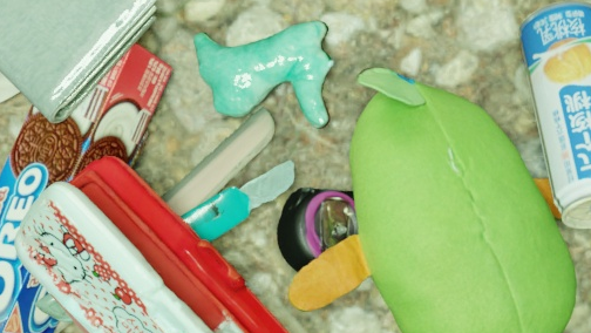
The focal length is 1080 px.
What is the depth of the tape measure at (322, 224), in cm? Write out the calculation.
Edge pixels: (298, 188), (298, 270)
Physical size across the view ≈ 5.3 cm
Size in pixels = 270 − 188 = 82 px
Depth = focal length × physical size / size in pixels = 1080 × 5.3 / 82 = 69.8 cm
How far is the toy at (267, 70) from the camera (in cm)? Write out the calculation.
Edge pixels: (198, 65), (332, 65)
Physical size across the view ≈ 8.9 cm
Size in pixels = 332 − 198 = 134 px
Depth = focal length × physical size / size in pixels = 1080 × 8.9 / 134 = 71.7 cm
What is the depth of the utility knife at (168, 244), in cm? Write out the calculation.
Edge pixels: (64, 184), (289, 184)
Physical size across the view ≈ 14.4 cm
Size in pixels = 289 − 64 = 225 px
Depth = focal length × physical size / size in pixels = 1080 × 14.4 / 225 = 69.1 cm
